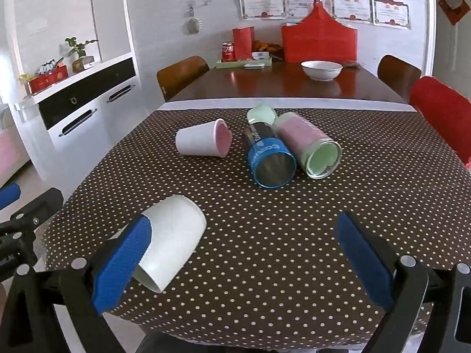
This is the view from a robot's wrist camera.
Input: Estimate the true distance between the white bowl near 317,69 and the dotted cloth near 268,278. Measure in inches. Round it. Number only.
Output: 31
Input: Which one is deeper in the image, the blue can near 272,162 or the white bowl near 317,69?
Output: white bowl
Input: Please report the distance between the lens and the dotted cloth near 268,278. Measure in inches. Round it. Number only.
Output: 9
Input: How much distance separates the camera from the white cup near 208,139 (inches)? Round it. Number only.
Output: 16
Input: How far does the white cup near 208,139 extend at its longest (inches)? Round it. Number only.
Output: 4
